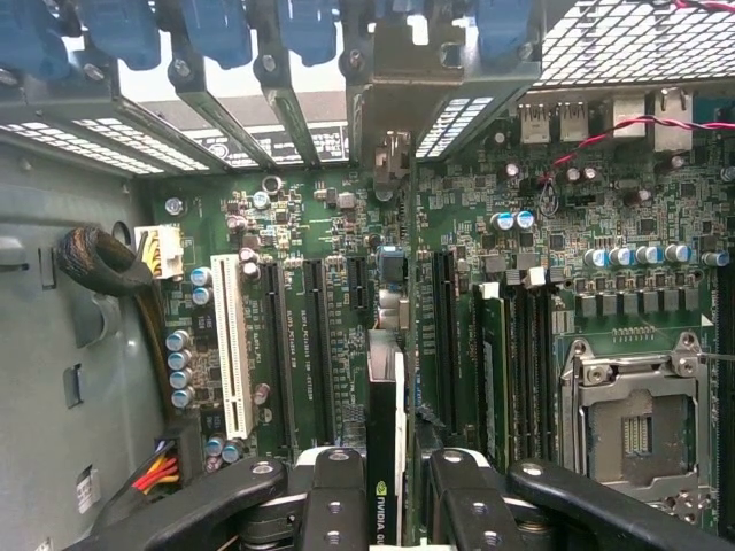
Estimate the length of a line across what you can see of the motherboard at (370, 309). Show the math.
Real size ~ 27.6 cm
Edge pixels: (164, 296), (718, 332)
Apparent size = sqrt((718 - 164)**2 + (332 - 296)**2) = 555 px
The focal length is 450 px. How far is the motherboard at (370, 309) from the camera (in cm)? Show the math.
Distance from the camera = focal length * real size / apparent size = 450 * 27.6 / 555 = 22.4 cm
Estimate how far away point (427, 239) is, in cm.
21.9
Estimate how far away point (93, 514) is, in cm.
16.6
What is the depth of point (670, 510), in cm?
22.8
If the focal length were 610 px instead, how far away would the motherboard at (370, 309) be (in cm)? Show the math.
Distance from the camera = focal length * real size / apparent size = 610 * 27.6 / 555 = 30.3 cm
